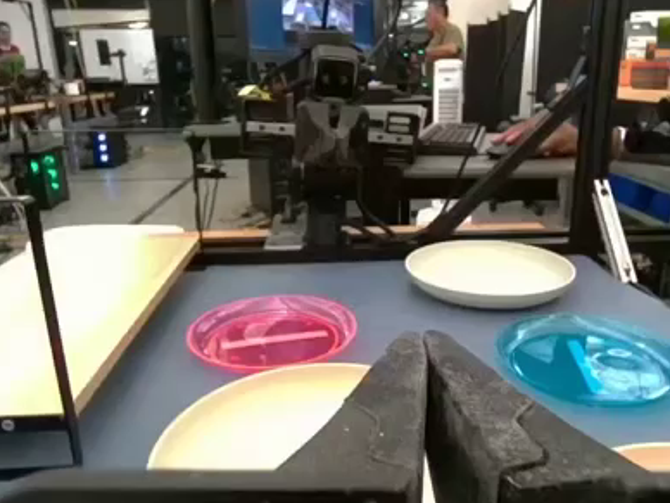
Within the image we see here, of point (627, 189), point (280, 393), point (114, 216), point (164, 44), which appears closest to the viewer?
point (280, 393)

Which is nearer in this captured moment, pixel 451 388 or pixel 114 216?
pixel 451 388

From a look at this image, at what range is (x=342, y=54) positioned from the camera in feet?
1.93

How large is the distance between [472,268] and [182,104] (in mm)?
4904

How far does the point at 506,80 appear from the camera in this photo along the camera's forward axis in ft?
15.20

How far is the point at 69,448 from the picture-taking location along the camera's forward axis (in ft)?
1.18

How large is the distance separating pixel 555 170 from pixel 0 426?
0.90m

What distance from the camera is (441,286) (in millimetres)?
586

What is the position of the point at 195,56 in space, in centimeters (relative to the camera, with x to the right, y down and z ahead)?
(-27.0, -38.1, 112.4)

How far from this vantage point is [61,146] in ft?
14.80

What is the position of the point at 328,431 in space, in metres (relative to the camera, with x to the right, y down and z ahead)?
(-0.001, 0.022, 0.068)

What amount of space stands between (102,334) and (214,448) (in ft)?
0.53

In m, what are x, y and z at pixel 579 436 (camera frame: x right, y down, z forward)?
(0.029, 0.022, 0.064)

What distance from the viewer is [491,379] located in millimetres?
82

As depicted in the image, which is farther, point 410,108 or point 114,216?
point 114,216

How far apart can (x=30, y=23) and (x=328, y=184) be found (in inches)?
194.57

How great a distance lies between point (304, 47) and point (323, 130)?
0.471ft

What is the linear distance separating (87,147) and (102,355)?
521.9 centimetres

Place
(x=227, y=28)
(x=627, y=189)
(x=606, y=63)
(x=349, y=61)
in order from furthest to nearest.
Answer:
(x=627, y=189)
(x=227, y=28)
(x=606, y=63)
(x=349, y=61)

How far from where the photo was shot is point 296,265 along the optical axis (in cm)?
74.7

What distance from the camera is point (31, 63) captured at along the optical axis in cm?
471.6

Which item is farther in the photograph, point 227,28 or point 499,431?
point 227,28

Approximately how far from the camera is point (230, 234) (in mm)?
832
